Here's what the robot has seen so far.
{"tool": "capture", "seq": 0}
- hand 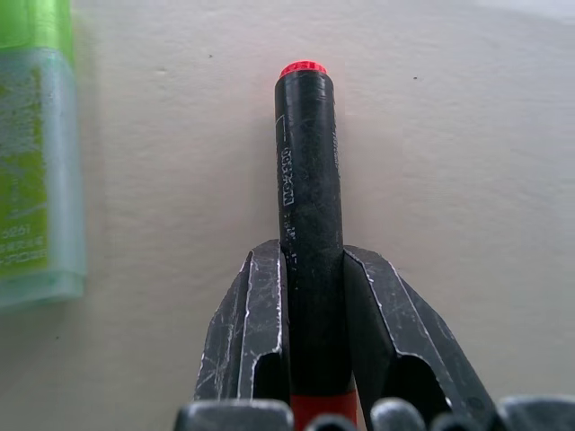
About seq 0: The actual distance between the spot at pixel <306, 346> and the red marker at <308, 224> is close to 30mm.
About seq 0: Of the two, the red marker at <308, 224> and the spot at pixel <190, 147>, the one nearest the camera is the red marker at <308, 224>.
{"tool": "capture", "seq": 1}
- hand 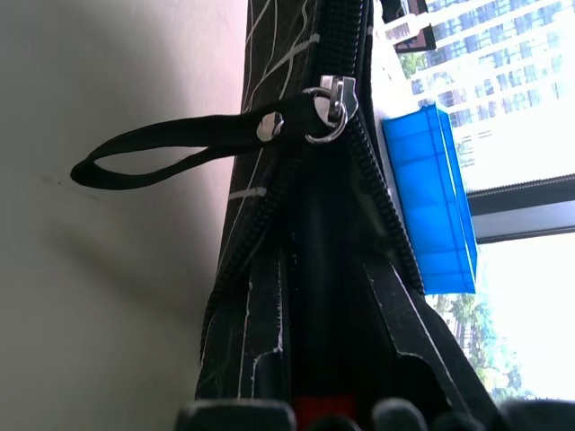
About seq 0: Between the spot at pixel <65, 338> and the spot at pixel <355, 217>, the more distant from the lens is the spot at pixel <355, 217>.
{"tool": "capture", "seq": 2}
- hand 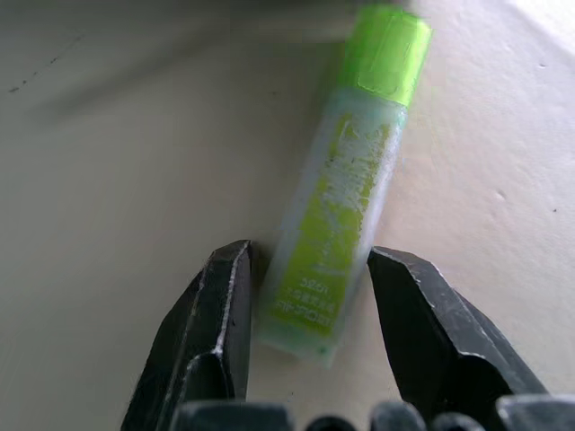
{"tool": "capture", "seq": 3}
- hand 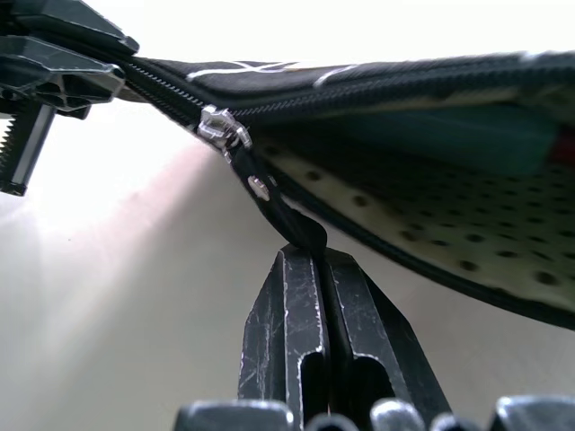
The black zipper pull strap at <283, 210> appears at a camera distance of 82mm.
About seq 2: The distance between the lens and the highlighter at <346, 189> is 93mm.
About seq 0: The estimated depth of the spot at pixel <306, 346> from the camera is 85mm.
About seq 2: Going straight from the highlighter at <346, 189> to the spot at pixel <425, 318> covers 39mm.
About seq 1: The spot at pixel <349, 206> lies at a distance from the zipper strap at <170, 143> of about 43mm.
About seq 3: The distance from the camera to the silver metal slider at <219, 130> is 85mm.
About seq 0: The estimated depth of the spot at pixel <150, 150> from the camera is 111mm.
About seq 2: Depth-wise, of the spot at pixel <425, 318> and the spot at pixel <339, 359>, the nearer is the spot at pixel <425, 318>.
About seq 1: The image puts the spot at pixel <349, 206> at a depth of 78mm.
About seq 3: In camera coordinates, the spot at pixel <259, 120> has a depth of 82mm.
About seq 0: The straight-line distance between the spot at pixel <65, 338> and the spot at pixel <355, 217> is 90mm.
